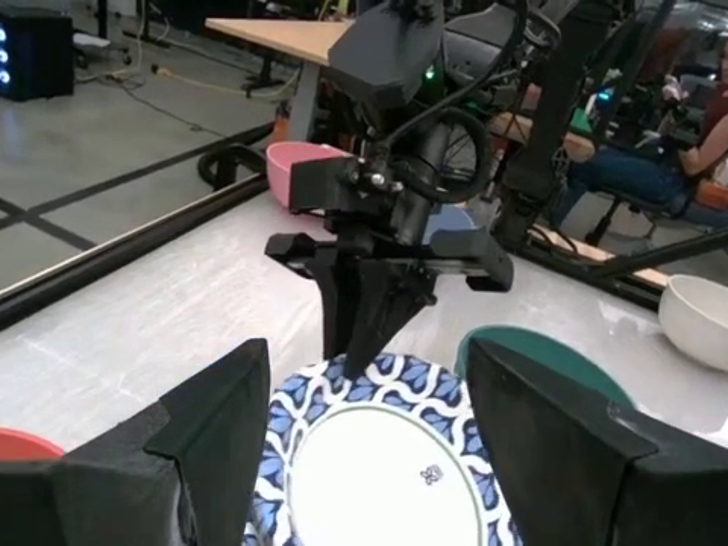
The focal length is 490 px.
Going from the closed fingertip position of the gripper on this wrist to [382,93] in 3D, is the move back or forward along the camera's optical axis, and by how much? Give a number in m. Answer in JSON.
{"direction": "forward", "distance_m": 0.166}

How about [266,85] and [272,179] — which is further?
[266,85]

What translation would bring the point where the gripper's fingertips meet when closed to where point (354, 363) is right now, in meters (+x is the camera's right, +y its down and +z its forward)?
(-0.008, 0.039, 0.214)

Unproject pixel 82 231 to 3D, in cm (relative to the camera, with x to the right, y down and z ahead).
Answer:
(-115.5, -17.1, 191.9)

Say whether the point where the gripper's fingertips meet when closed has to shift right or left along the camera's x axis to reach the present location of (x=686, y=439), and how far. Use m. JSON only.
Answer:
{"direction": "right", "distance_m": 0.040}

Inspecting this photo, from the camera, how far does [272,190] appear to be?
73.6cm

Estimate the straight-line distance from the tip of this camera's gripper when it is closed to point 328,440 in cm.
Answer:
23.0

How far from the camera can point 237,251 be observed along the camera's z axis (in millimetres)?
608

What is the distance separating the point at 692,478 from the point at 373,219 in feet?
0.906

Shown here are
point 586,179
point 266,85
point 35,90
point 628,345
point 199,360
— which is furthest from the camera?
point 266,85

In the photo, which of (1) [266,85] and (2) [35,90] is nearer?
(2) [35,90]

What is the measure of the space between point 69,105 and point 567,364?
11.509ft

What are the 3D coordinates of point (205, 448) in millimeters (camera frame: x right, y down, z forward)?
(-22, 24, 66)

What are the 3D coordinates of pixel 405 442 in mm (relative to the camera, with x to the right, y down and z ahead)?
(28, 116, 339)

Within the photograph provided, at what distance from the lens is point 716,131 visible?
6.599 ft

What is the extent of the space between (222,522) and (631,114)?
2.476 m

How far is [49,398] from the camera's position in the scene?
34.4cm

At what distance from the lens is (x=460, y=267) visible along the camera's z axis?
0.307 meters

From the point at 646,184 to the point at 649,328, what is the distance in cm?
164.5

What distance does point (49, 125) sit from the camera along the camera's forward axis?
269.9cm

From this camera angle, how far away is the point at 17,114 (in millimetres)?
2687

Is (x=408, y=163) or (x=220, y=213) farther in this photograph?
(x=220, y=213)

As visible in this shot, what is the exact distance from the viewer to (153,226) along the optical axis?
564 mm

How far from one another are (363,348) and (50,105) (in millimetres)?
3495

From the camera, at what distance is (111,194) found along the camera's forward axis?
2.248 meters

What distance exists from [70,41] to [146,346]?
341.9 cm

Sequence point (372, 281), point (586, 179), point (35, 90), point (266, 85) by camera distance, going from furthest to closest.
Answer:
point (266, 85) → point (35, 90) → point (586, 179) → point (372, 281)
